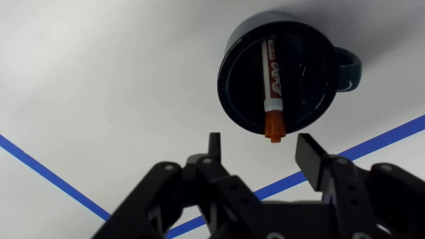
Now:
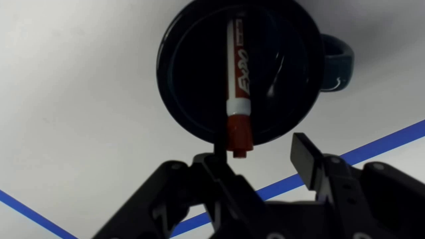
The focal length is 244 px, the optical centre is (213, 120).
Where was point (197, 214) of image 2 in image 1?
hidden
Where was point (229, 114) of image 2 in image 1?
[266, 110]
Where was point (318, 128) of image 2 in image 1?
[331, 123]
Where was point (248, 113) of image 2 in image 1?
[281, 109]
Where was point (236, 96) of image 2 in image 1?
[271, 97]
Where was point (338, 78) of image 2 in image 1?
[350, 81]
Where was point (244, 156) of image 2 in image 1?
[279, 141]
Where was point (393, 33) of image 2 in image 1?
[394, 44]
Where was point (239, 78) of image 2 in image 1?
[272, 83]
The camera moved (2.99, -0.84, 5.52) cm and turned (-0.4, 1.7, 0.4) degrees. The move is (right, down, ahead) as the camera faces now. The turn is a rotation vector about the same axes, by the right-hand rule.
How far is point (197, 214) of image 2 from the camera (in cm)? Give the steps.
Same point in image 1: hidden, so can't triangulate
Estimated depth ≈ 36.0 cm
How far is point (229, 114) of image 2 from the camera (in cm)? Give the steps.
Same point in image 1: (266, 110)
Lens distortion: small
Without the rotation = (266, 110) rotated by (0.4, -1.7, -0.4) degrees = (258, 108)
Disparity in x = 258 - 229 = 29 px
Pixels from centre = 258 - 213 = 45 px
Depth = (focal length × move right - pixels from centre × move ahead) / disparity = (244 × 2.99 - 45 × 5.52) / 29 = (729.56 - 248.4) / 29 = 481.16 / 29 = 16.6 cm
